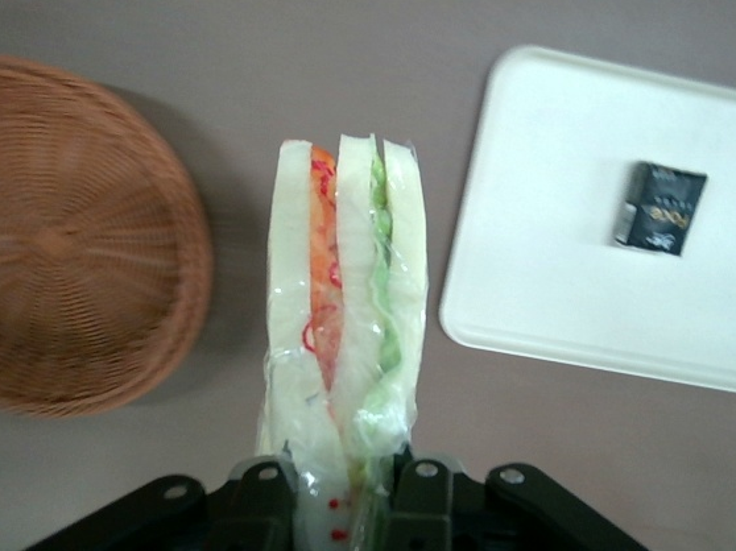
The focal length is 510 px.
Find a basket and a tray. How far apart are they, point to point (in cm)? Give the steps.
Basket: at (100, 241), depth ≈ 44.7 cm
Tray: at (728, 315), depth ≈ 48.4 cm
Difference across the image ≈ 57.9 cm
Depth difference = 48.4 − 44.7 = 3.7 cm
Distance = √(difference across the image² + depth difference²) = √(57.9² + 3.7²) = 58.0 cm
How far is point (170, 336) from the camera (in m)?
0.436
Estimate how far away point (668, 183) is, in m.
0.422
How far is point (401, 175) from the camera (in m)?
0.154
